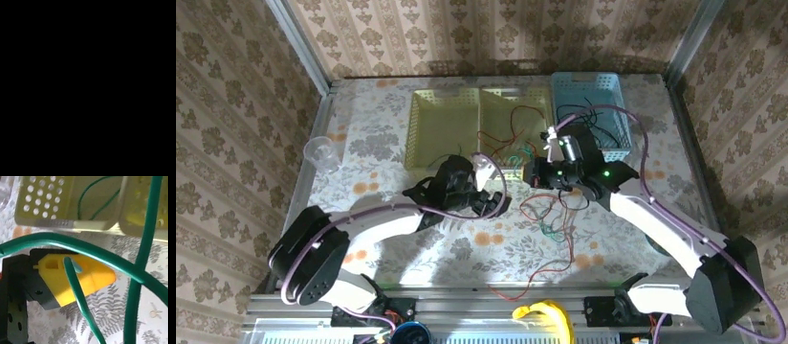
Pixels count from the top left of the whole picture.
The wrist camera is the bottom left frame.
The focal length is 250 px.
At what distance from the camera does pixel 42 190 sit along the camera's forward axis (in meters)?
0.402

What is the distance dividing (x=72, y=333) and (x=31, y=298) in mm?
174

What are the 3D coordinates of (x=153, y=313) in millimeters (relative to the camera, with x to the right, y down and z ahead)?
(81, 62, 277)

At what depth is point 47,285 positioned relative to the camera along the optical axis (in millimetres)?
208

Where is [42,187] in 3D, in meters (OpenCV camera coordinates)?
(-0.063, -0.111, 0.401)

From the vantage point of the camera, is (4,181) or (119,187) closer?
(119,187)

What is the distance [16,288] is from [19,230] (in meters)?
0.364

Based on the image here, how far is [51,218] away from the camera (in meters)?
0.419

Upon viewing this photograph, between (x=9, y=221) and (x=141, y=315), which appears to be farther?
(x=9, y=221)

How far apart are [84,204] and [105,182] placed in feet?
0.163

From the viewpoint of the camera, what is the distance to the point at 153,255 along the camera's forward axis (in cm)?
29.2

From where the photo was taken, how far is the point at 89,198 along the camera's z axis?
39.1 cm

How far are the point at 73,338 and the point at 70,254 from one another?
0.201 metres

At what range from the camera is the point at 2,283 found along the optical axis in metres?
0.189

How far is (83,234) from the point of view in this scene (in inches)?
15.43

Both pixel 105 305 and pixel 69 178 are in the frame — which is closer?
pixel 105 305

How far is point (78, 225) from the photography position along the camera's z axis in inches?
10.59
